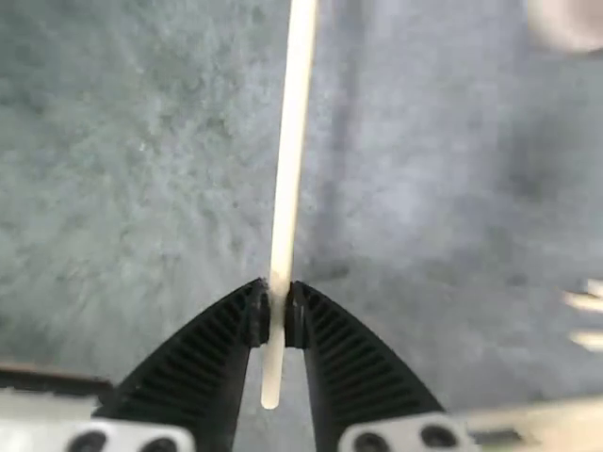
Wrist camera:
the fuzzy grey worktop located at (114, 141) range from camera: 13.9 cm
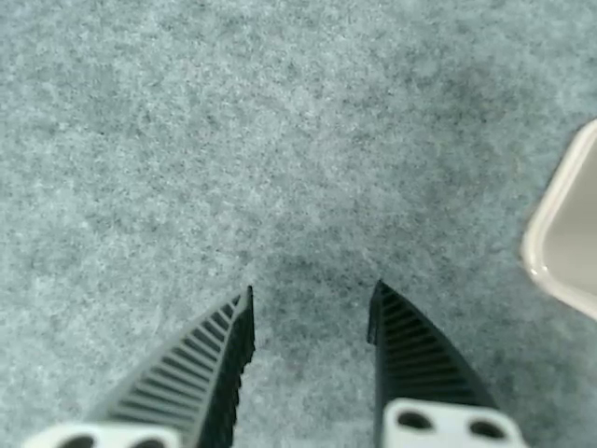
the basket located at (564, 243) range from camera: 12.8 cm
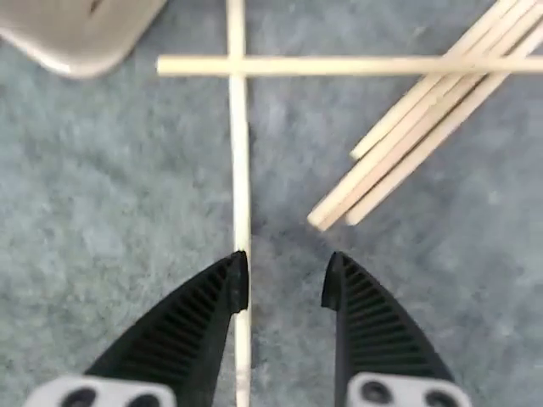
the single loose chopstick located at (239, 170) range from camera: 14.7 cm
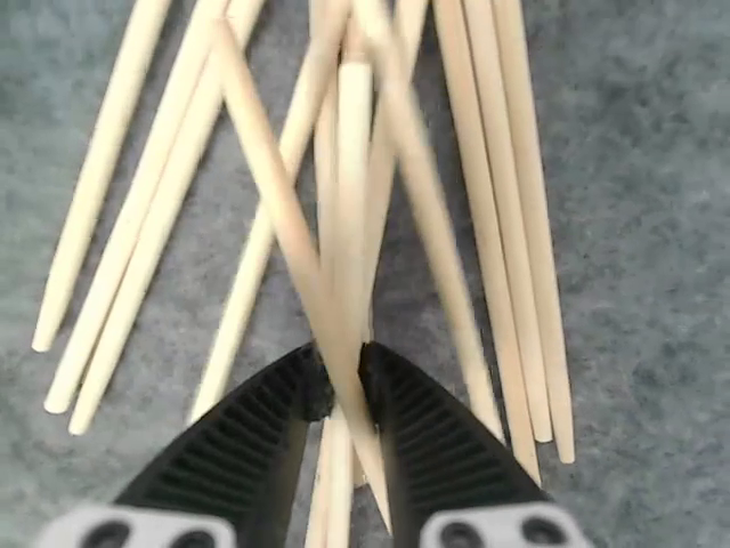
the point at (73, 50) range from camera: 11.7 cm
